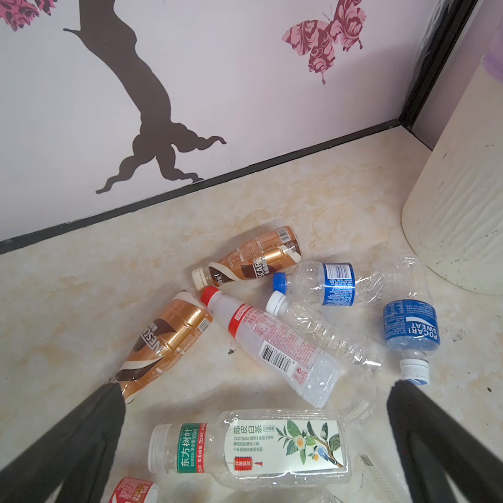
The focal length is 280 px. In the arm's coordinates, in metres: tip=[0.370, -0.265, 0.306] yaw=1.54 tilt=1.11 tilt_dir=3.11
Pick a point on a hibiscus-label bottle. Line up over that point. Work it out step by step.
Hibiscus-label bottle: pixel (261, 447)
Going straight down, the gripper lands at: (248, 445)
Error right in the image ≈ 0.013 m
Error up in the image ≈ -0.002 m
Image right, in the arm's axes = (cos(yaw), sin(yaw)) = (cos(1.54), sin(1.54)) = (0.031, 1.000)
Image up, in the arm's axes = (-sin(yaw), cos(yaw)) = (-1.000, 0.031)
Move = error right * image right + error up * image up = 0.013 * (0.031, 1.000) + (-0.002) * (-1.000, 0.031) = (0.002, 0.013) m
Goal = tip + move = (0.370, -0.265) + (0.002, 0.013) = (0.372, -0.252) m
Distance to move = sqrt(0.002^2 + 0.013^2) = 0.013 m
Already lined up (within 0.02 m)? 0.013 < 0.02, so yes
